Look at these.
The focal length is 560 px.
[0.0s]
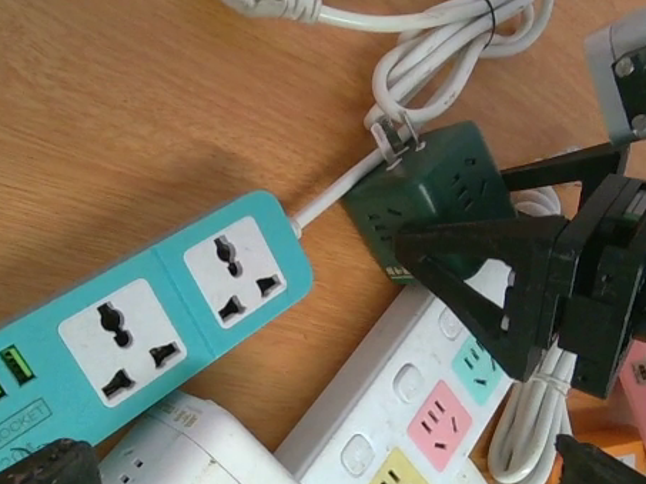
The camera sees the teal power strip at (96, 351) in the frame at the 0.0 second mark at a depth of 18 cm.
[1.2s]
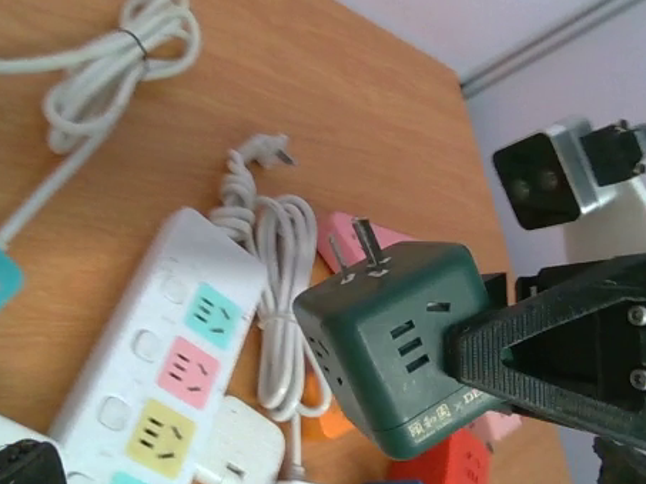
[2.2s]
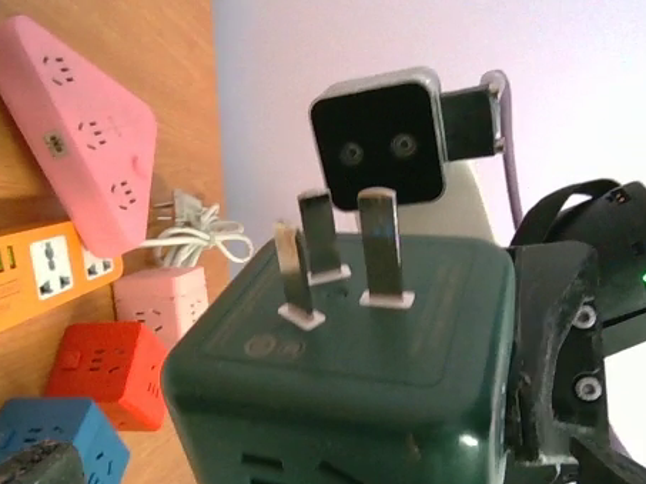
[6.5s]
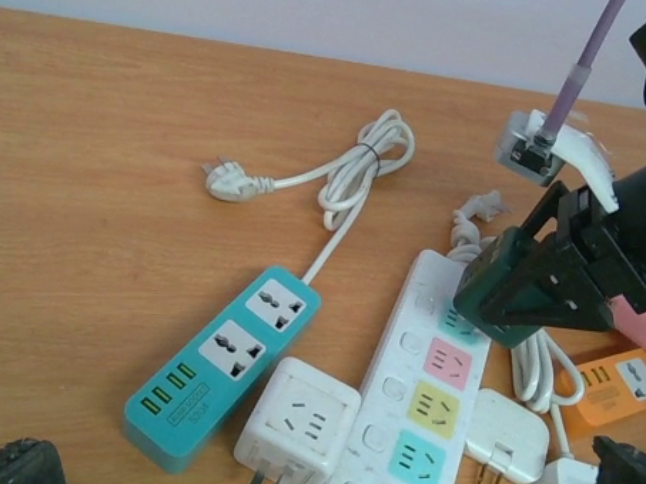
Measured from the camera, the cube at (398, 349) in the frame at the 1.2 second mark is 17 cm away.
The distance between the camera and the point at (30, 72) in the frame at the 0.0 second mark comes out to 21 cm.
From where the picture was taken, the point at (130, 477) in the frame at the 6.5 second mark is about 32 cm away.
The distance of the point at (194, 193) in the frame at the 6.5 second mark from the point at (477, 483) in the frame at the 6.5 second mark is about 32 cm.
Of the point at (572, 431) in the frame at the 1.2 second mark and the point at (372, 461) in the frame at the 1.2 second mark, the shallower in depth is the point at (372, 461) in the frame at the 1.2 second mark.
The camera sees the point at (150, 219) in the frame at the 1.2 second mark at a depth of 38 cm.
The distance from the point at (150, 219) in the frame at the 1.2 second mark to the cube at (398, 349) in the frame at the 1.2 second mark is 26 cm.
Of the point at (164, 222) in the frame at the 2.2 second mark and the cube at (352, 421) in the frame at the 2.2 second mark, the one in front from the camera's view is the cube at (352, 421) in the frame at the 2.2 second mark.
